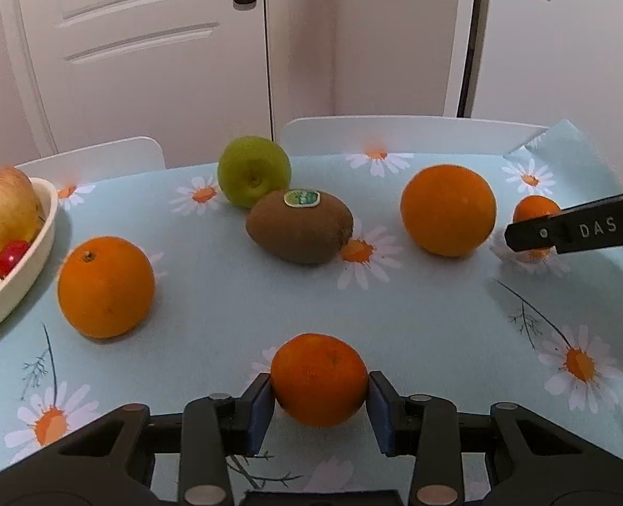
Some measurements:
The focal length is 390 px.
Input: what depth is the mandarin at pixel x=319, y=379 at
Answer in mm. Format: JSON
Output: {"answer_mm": 129}
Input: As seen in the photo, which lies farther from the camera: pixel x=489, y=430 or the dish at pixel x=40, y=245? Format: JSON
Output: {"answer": "dish at pixel x=40, y=245"}
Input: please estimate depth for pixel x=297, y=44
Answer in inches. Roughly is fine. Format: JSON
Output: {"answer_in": 41}
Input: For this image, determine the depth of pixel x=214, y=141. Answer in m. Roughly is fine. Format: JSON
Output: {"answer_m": 1.22}
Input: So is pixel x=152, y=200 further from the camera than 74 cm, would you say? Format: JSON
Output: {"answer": false}
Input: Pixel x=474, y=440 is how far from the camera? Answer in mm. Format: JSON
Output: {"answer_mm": 89}
